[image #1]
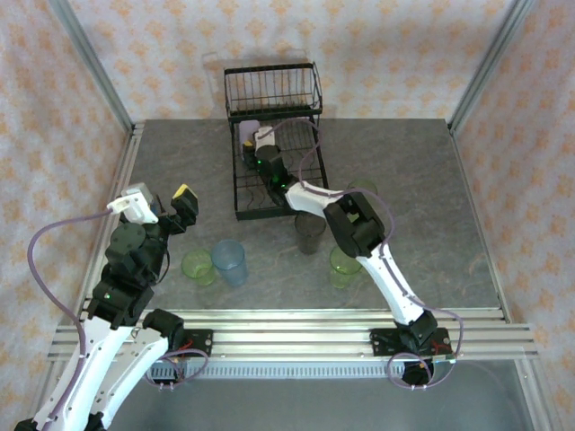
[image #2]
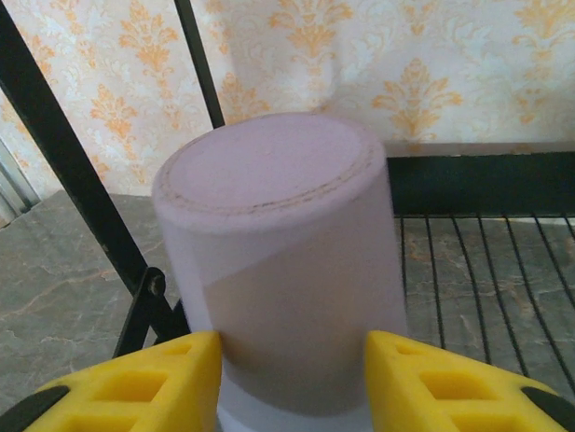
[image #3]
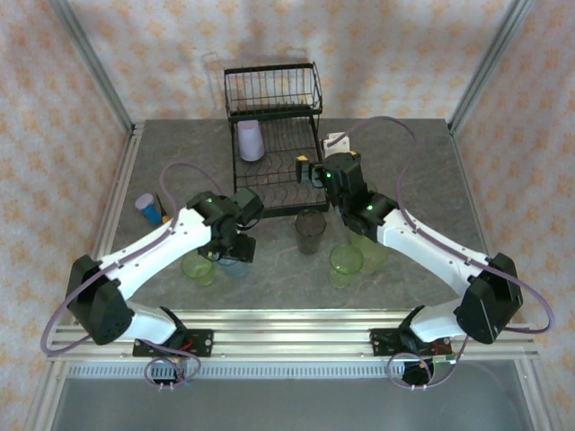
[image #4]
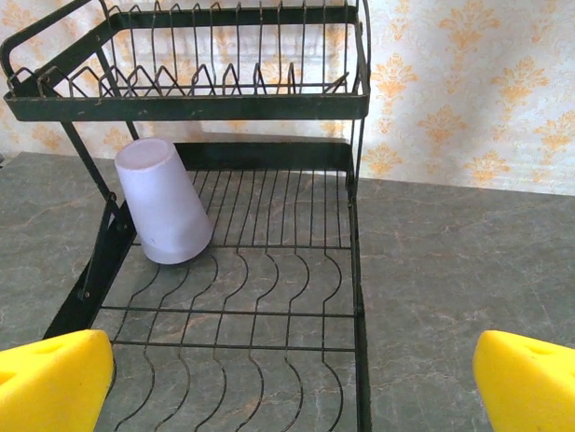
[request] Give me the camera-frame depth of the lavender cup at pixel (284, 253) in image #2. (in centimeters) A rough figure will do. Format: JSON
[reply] {"answer_cm": 8}
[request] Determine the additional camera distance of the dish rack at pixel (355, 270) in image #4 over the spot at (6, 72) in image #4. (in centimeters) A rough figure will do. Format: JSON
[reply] {"answer_cm": 10}
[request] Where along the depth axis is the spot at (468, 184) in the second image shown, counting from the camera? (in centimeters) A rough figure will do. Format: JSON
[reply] {"answer_cm": 25}
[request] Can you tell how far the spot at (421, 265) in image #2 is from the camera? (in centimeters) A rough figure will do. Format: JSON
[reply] {"answer_cm": 25}
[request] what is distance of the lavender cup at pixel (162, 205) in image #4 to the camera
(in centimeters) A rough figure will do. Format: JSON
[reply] {"answer_cm": 39}
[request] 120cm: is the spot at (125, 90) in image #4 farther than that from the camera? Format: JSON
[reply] {"answer": false}
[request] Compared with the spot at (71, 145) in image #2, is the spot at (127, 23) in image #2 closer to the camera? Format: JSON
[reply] {"answer": false}
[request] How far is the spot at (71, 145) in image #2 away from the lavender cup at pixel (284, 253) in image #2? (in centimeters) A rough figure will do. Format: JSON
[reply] {"answer_cm": 7}
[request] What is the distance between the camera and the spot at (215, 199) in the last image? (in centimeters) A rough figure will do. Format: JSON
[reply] {"answer_cm": 53}
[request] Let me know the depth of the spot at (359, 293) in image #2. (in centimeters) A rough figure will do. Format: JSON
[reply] {"answer_cm": 9}
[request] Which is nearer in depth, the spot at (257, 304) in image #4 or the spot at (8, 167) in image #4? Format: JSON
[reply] {"answer": "spot at (257, 304) in image #4"}
